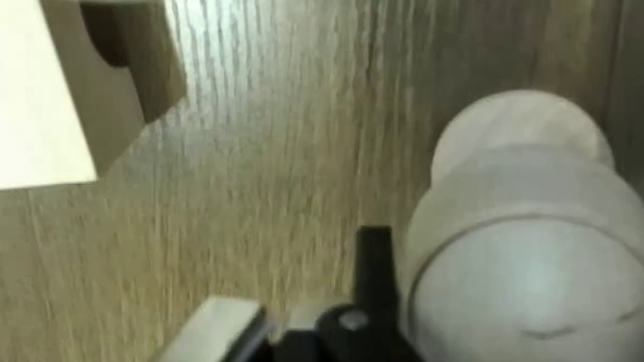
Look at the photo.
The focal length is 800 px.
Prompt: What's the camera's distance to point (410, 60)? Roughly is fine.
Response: 7 in

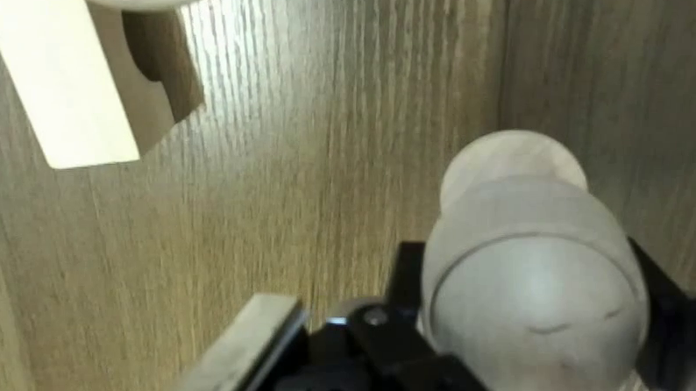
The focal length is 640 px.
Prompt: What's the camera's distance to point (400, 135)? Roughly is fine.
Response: 8 in

